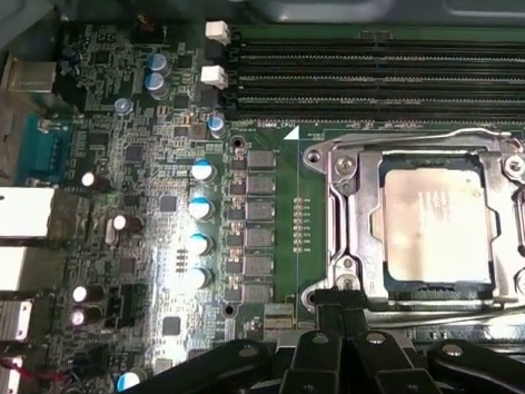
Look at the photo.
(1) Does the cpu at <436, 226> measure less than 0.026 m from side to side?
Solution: No.
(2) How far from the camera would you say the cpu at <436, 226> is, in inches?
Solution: 6.8 in.
